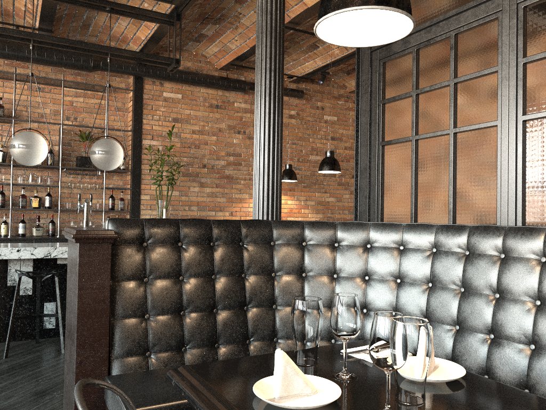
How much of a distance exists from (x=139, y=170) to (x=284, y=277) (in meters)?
4.64

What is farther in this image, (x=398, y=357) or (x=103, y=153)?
(x=103, y=153)

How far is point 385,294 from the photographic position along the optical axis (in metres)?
2.47

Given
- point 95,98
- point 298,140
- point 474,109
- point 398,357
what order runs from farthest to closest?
point 298,140, point 95,98, point 474,109, point 398,357

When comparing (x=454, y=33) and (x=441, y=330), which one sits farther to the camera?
(x=454, y=33)

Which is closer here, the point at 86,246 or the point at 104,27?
the point at 86,246

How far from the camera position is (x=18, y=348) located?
4230 mm

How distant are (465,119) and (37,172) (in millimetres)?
5700

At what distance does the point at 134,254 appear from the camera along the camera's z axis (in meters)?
2.30

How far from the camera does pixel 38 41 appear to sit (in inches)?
188

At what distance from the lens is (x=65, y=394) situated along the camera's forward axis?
2.37 metres

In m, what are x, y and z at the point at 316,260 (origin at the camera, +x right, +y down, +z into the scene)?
(0.25, 0.31, 2.64)

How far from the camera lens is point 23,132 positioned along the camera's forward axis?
15.0 feet

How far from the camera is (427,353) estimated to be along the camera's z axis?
1196 mm

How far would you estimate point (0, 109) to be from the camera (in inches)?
238

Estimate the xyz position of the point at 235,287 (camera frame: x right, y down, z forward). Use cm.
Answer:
(-20, 44, 251)

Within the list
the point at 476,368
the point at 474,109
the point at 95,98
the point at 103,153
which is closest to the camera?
the point at 476,368

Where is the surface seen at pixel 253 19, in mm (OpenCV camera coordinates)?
(-245, -2266, 5782)

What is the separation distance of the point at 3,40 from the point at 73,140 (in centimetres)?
145

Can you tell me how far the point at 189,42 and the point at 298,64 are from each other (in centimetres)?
171

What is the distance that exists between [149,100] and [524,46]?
538 cm

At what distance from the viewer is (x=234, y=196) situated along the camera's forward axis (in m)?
7.45

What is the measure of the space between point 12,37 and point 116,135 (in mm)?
2430
